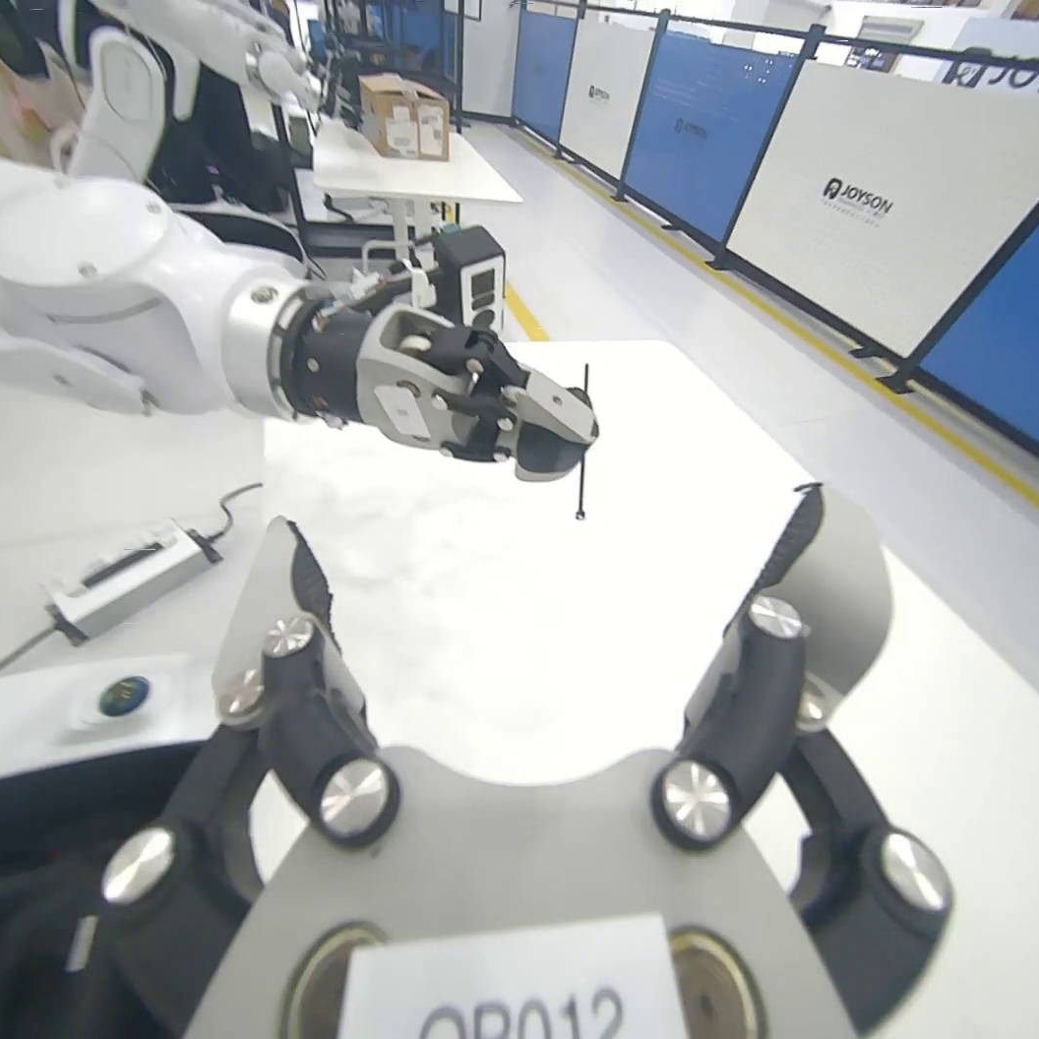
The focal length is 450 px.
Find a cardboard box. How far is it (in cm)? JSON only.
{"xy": [403, 117], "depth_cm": 134.5}
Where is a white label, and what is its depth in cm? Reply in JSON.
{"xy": [399, 405], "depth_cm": 21.7}
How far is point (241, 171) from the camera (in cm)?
174.6
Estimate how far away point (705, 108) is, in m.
2.824
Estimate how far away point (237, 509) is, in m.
1.164
